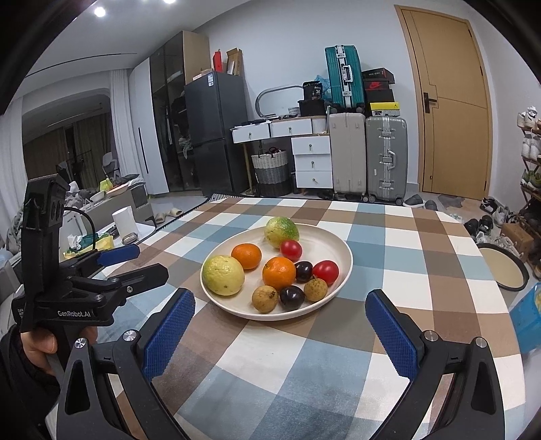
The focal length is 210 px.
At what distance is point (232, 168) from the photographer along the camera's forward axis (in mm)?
2094

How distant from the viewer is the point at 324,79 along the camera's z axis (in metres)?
1.46

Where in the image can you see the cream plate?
(343,271)

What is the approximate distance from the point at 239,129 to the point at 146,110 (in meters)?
1.87

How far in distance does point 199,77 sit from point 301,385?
2.69 meters

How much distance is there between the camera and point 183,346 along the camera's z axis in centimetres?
18.0

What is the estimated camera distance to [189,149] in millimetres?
2284

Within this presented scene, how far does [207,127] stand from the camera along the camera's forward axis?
1.93 metres

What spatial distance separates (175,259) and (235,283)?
0.583 feet

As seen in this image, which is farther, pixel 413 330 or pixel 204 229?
pixel 204 229

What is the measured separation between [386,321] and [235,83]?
2545mm

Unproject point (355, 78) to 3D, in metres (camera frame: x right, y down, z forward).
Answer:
(0.605, -1.262, 1.245)

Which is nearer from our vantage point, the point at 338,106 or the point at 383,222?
the point at 383,222

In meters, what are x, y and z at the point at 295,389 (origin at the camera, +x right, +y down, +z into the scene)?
(0.012, 0.127, 0.135)

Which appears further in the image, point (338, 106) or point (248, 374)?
point (338, 106)

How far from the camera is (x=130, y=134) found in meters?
2.49

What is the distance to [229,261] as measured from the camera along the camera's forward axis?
23.5 centimetres

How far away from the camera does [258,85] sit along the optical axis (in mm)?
1920
